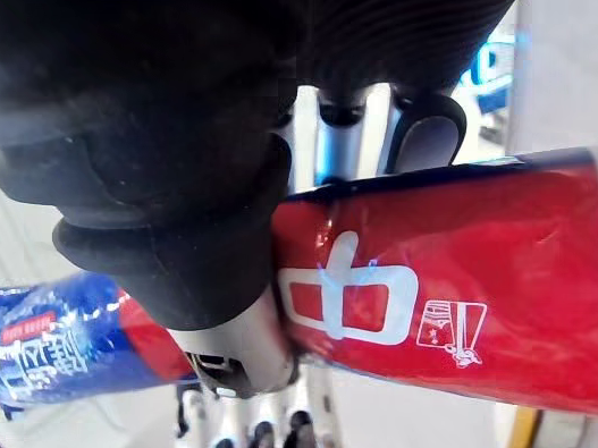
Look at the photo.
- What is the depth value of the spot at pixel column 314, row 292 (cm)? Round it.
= 8
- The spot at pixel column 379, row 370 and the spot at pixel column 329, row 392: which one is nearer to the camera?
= spot at pixel column 379, row 370
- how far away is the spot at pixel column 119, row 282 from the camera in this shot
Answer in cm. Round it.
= 7
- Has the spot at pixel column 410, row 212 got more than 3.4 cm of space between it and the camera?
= yes
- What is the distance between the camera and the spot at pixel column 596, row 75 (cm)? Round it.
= 28
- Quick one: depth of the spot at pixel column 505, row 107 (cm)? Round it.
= 33
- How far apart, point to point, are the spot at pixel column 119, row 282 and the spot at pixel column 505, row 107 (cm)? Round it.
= 38
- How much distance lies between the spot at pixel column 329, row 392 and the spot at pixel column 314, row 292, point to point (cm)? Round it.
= 5
